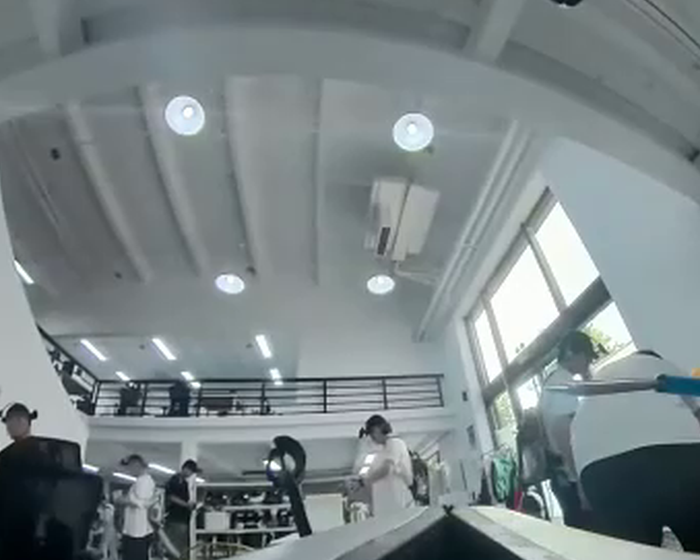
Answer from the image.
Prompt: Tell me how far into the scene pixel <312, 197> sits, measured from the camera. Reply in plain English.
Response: Somewhere near 633 centimetres.

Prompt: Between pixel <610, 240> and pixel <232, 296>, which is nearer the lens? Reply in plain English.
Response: Pixel <610, 240>.

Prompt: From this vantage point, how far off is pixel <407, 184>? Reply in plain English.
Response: Approximately 498 centimetres.

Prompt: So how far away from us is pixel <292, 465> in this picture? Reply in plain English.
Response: Close to 102 centimetres.

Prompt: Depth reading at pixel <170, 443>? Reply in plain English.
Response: Close to 554 centimetres.

